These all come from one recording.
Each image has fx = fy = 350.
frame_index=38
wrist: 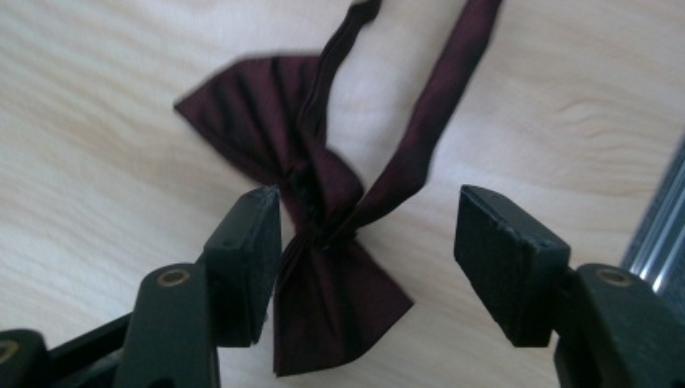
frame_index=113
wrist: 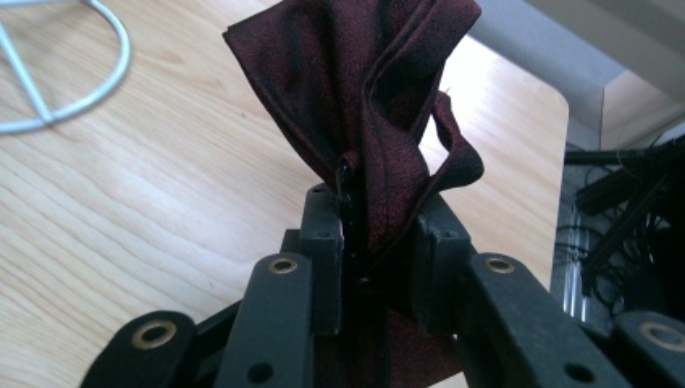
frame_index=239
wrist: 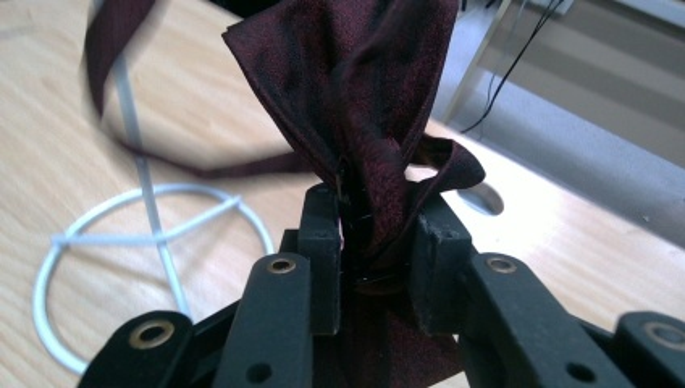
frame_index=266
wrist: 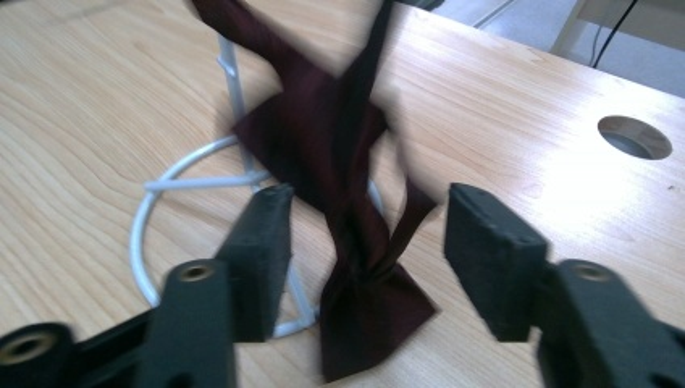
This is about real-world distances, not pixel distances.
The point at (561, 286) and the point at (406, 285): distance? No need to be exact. 107 mm
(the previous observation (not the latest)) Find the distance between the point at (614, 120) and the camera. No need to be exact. 1215 mm
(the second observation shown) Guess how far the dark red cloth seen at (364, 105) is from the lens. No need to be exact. 90 mm
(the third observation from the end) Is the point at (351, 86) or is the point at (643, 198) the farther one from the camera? The point at (643, 198)
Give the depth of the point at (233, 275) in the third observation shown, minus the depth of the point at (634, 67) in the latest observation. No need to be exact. -1356 mm
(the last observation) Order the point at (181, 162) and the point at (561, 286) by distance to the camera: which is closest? The point at (561, 286)
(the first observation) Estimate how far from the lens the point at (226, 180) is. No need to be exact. 143 mm
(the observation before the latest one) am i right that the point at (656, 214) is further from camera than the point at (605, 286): Yes
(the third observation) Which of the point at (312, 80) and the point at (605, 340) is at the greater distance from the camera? The point at (312, 80)
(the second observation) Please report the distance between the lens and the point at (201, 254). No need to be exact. 205 mm
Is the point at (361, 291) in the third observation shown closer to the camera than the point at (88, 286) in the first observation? Yes
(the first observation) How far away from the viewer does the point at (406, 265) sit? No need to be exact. 147 mm
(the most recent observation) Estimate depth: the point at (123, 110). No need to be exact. 253 mm
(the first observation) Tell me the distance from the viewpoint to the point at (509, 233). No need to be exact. 75 mm
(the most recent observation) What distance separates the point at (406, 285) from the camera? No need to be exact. 169 mm
